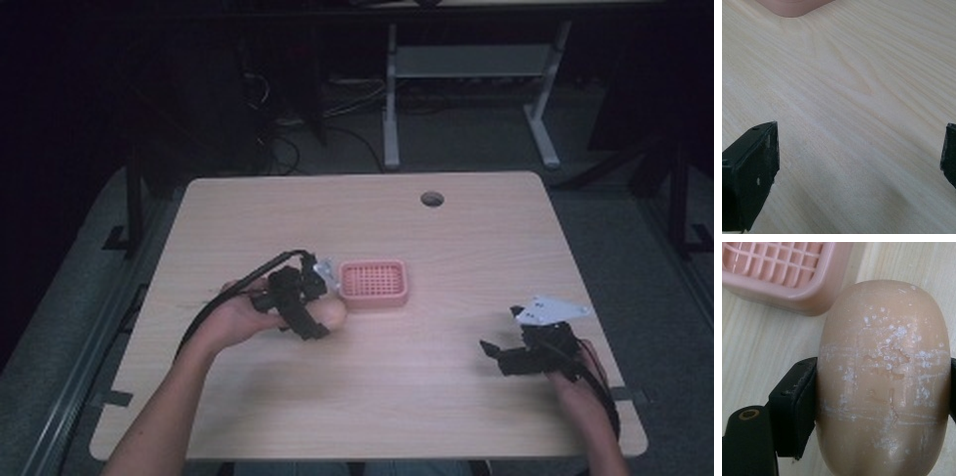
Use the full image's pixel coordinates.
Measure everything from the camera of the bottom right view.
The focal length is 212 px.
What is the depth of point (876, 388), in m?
0.074
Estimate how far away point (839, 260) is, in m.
0.134
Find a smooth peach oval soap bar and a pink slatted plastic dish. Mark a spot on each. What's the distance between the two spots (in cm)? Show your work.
Smooth peach oval soap bar: pixel (885, 374), depth ≈ 7.4 cm
Pink slatted plastic dish: pixel (776, 271), depth ≈ 12.8 cm
Offset in the image plane ≈ 8.4 cm
Depth offset = 12.8 − 7.4 = 5.4 cm
Distance = √(offset in the image plane² + depth offset²) = √(8.4² + 5.4²) = 10.0 cm
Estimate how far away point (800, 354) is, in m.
0.154
